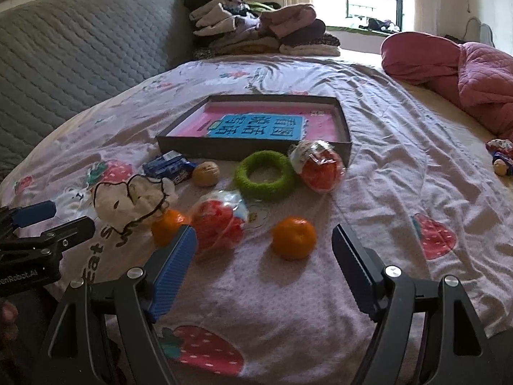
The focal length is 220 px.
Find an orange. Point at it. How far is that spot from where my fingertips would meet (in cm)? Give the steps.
Where the fingertips would meet: pixel (267, 230), depth ≈ 12.9 cm
Orange: pixel (292, 234), depth ≈ 18.0 cm
Forward = object depth − fingertip depth = 18.0 − 12.9 = 5.1 cm
Right of the fingertips ≈ 2.2 cm
Down from the fingertips ≈ 1.9 cm
Straight-line distance = √(forward² + right² + down²) = √(5.1² + 2.2² + 1.9²) = 5.9 cm
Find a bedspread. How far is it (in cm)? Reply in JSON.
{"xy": [250, 314], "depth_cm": 14.1}
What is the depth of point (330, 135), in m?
0.355
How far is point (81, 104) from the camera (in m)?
0.604
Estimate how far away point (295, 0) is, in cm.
206.0
